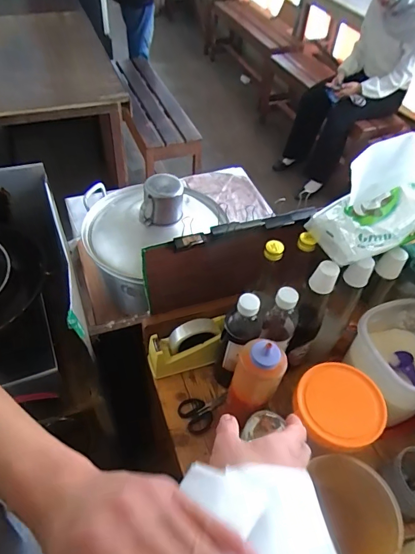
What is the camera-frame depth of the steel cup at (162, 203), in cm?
80.1
